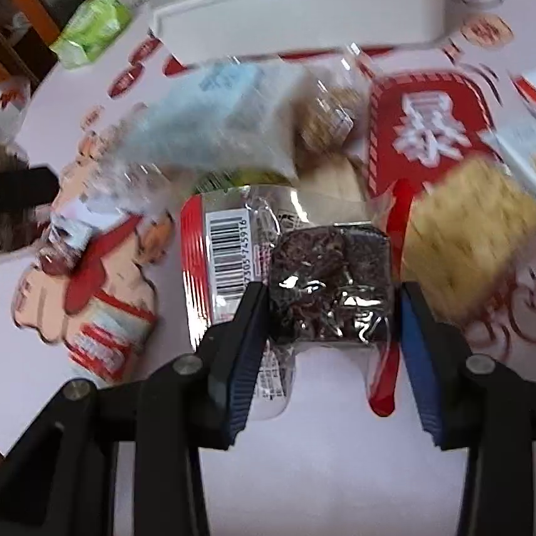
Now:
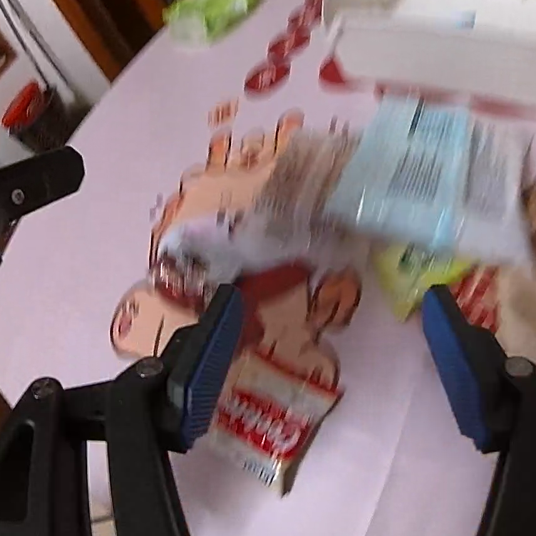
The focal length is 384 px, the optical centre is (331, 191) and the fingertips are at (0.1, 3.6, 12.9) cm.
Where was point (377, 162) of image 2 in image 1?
[168, 112]
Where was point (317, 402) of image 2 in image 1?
[137, 325]
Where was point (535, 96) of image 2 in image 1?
[335, 32]
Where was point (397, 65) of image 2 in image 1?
[212, 38]
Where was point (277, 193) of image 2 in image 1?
[107, 161]
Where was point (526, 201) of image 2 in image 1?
[298, 114]
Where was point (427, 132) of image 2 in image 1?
[218, 81]
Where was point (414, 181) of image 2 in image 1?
[191, 118]
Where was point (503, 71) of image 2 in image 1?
[300, 16]
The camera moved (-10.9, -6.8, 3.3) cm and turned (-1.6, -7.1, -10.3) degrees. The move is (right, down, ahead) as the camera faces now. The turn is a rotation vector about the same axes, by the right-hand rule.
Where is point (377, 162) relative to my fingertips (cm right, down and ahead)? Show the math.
In image 1: (168, 112)
Lens distortion: too large to triangulate
Depth ~ 24.8 cm
Right of the camera = (x - centre x) * depth / focal length = (377 - 331) * 24.8 / 384 = 3.0 cm
Down from the camera = (y - centre y) * depth / focal length = (162 - 191) * 24.8 / 384 = -1.9 cm
From the fingertips = (right, down, depth) - fingertips = (3.0, -1.9, 24.8) - (0.1, 3.6, 12.9) = (2.9, -5.5, 11.9) cm
Between the fingers? no
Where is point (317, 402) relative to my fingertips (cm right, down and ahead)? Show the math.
In image 1: (137, 325)
Lens distortion: too large to triangulate
Depth ~ 21.2 cm
Right of the camera ~ -0.9 cm
Down from the camera ~ 13.1 cm
From the fingertips = (right, down, depth) - fingertips = (-0.9, 13.1, 21.2) - (0.1, 3.6, 12.9) = (-1.0, 9.5, 8.3) cm
Between the fingers? no
